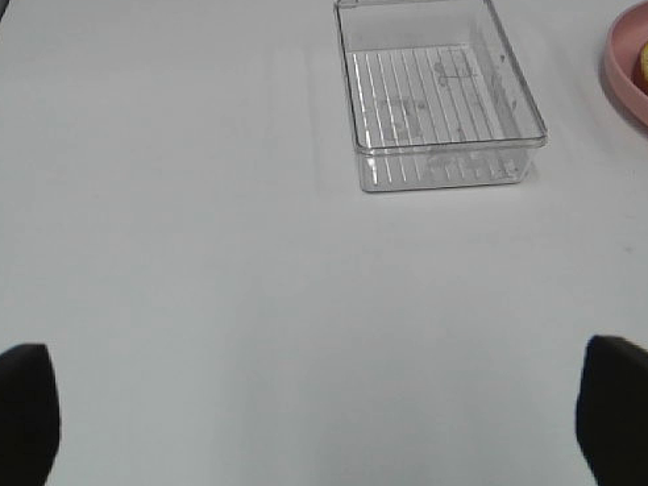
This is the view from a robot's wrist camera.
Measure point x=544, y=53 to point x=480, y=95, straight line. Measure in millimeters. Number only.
88
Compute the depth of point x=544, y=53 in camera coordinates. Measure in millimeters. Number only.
580
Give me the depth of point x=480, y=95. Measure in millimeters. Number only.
544
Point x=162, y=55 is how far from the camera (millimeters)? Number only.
580
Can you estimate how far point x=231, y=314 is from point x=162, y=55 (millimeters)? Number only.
284
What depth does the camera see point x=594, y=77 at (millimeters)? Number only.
559
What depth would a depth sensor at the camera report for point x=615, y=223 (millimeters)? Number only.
459
